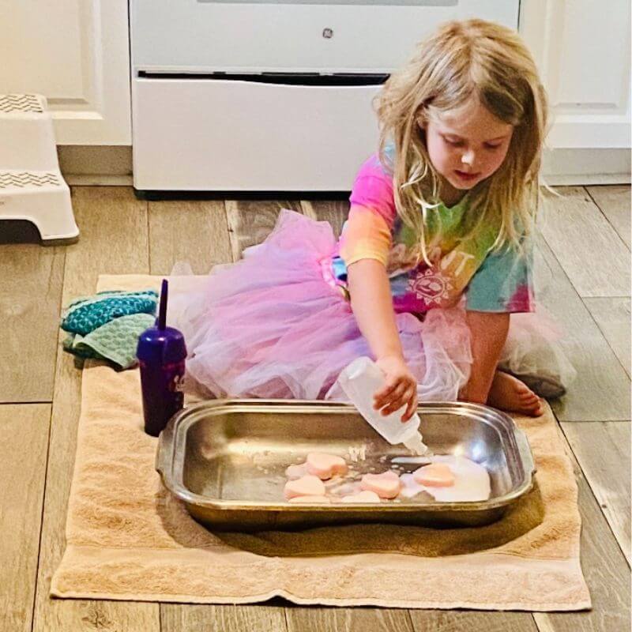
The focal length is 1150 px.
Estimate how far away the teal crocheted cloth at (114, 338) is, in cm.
178.7
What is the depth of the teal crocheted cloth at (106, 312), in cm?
184.3
